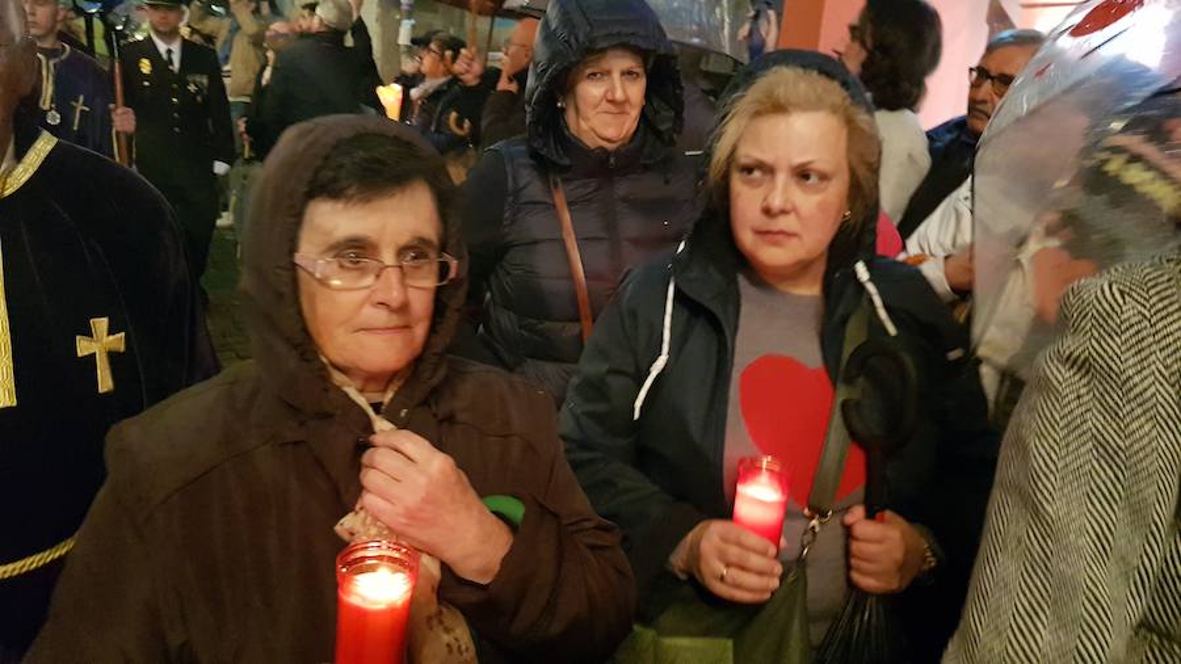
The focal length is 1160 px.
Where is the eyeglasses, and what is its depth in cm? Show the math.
Location: (374, 269)
Edges: (293, 261), (458, 270)
Size in the image = sqrt((458 - 293)^2 + (270 - 261)^2) = 165 px
Real size: about 14.9 cm
Distance from the camera = focal length * real size / size in the image = 1160 * 14.9 / 165 = 104.8 cm
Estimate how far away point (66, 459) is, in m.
1.207
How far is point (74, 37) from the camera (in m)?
1.343
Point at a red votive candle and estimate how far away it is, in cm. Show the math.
Location: (761, 498)
Edges: (757, 457), (777, 549)
Size in the image = sqrt((777 - 757)^2 + (549 - 457)^2) = 94 px
Real size: about 9.7 cm
Distance from the camera = focal length * real size / size in the image = 1160 * 9.7 / 94 = 119.7 cm
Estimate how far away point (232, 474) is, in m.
1.044
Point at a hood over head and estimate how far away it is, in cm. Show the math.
Location: (280, 276)
Edges: (316, 118), (335, 412)
Size in the image = sqrt((335 - 316)^2 + (412 - 118)^2) = 295 px
Real size: about 26.5 cm
Distance from the camera = focal length * real size / size in the image = 1160 * 26.5 / 295 = 104.2 cm
